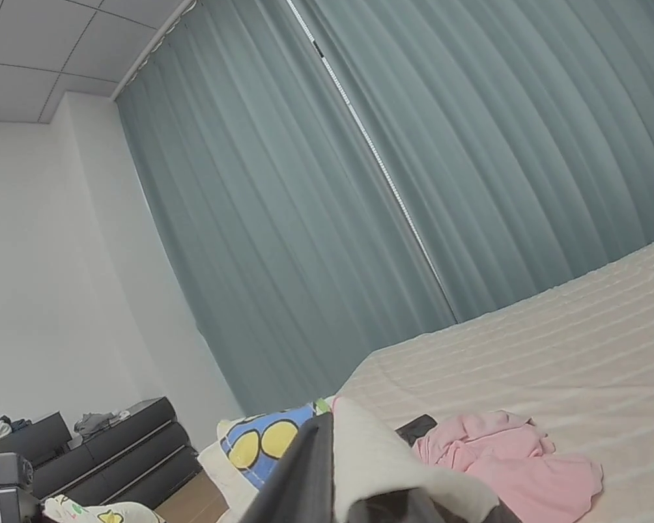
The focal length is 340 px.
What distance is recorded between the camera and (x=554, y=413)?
50.6cm

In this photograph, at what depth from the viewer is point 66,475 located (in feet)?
4.187

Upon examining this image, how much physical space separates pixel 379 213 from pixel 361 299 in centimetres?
44.9

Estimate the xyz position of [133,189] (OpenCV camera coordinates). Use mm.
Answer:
(-1449, -528, 2276)

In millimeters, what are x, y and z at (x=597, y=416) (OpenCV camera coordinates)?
(438, 258, 431)

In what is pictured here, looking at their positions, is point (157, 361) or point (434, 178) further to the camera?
point (157, 361)

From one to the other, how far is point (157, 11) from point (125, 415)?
2.624 m

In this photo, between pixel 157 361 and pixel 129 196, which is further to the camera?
pixel 129 196

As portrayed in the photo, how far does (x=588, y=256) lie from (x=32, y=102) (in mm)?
3629

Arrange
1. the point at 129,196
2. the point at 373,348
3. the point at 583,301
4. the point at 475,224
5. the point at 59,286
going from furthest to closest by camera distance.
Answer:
the point at 129,196 > the point at 59,286 > the point at 373,348 > the point at 475,224 > the point at 583,301

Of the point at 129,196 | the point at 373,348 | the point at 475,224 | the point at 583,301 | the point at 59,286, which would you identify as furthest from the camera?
the point at 129,196

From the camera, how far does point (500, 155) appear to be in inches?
51.44

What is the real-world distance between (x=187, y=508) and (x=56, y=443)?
759mm

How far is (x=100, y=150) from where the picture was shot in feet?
7.001

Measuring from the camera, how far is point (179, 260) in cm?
228.7

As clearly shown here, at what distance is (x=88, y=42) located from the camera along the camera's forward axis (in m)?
1.724

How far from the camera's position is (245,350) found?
85.14 inches

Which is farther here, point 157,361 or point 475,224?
point 157,361

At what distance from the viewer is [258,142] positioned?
1810 mm

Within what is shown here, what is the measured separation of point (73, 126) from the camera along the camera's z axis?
6.526ft

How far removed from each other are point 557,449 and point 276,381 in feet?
6.166

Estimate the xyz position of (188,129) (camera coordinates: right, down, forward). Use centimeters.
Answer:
(-92.3, -86.5, 204.2)

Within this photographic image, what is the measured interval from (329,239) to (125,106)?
2.103m
